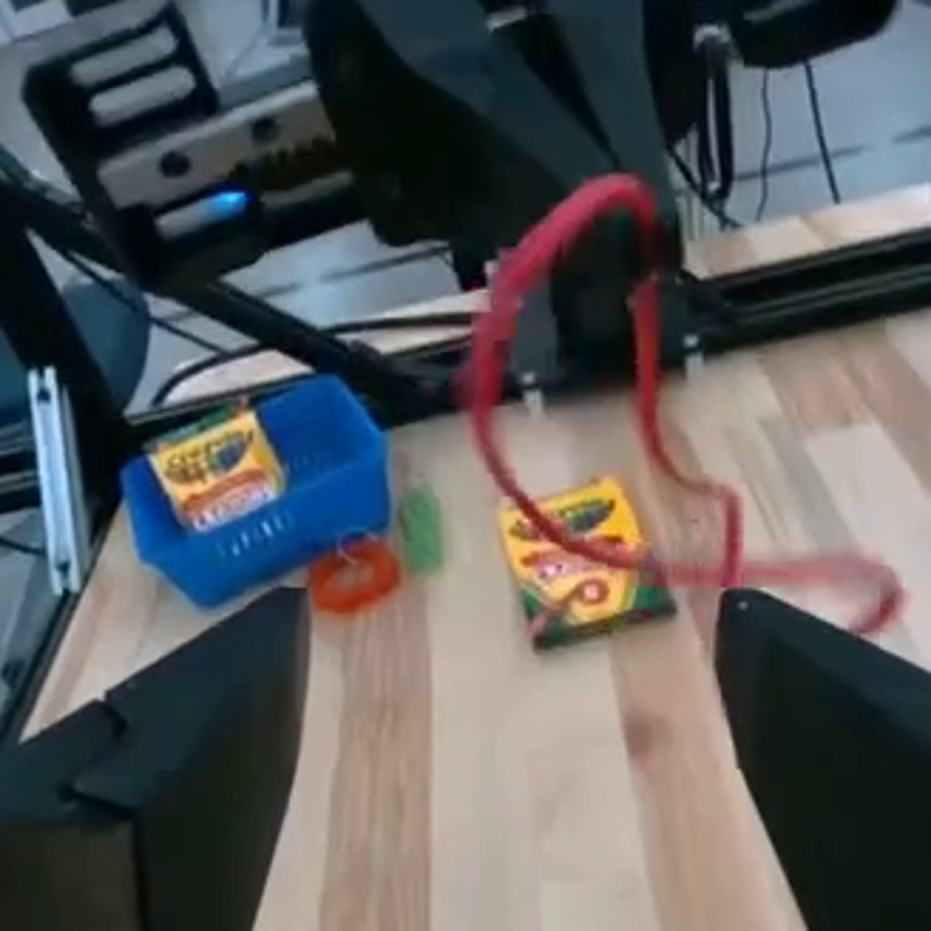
**Work out how far left or right the loose crayon box at (583,566) is from the claw. I need it in millimetres.**
70 right

**How much farther forward along the gripper's axis is the loose crayon box at (583,566) than the fingertips in millimetres? Leave out the unit.**
335

